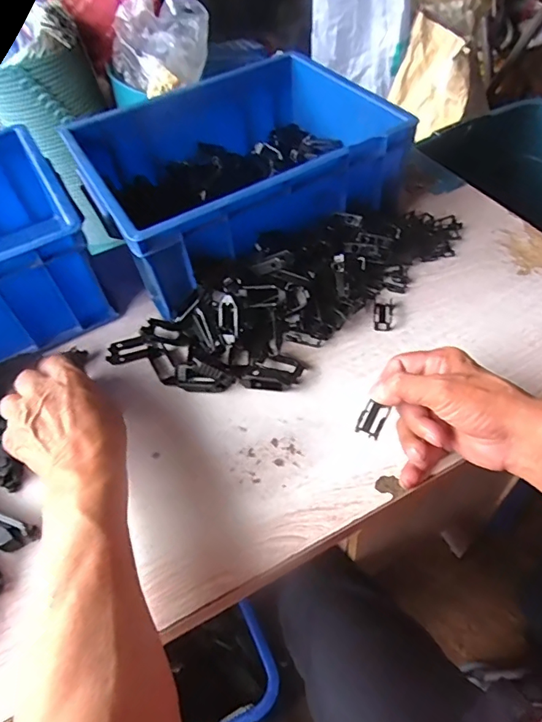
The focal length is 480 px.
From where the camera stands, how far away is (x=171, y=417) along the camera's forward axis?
45.9 cm

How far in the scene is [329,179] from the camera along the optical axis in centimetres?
51.4

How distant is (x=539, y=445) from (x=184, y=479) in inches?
11.12

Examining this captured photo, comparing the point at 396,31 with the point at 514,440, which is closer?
the point at 514,440

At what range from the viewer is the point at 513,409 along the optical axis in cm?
33.6

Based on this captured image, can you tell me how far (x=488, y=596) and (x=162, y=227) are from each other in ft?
3.379

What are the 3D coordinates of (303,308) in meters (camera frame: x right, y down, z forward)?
(0.033, -0.053, 0.487)

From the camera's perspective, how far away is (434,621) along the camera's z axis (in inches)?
40.37

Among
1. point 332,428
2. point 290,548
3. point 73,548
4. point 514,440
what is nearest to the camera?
point 73,548

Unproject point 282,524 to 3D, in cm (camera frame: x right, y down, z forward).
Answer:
(1.0, 13.4, 38.9)

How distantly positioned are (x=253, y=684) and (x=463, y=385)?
0.785 metres

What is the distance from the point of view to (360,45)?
72.86 inches

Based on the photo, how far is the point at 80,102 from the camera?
57.15 inches

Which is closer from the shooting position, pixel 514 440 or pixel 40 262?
pixel 514 440

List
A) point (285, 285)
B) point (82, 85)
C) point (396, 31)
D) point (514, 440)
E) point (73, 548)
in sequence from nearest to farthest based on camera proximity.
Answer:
point (73, 548)
point (514, 440)
point (285, 285)
point (82, 85)
point (396, 31)

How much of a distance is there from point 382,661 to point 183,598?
26.0 centimetres

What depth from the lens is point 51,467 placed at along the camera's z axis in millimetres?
361

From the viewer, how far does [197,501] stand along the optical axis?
0.411 meters

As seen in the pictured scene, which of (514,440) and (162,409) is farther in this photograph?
(162,409)

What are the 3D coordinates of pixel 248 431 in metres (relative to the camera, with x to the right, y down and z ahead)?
(-0.021, 0.066, 0.447)

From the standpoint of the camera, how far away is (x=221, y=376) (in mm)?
467

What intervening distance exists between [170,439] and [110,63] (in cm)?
149.7
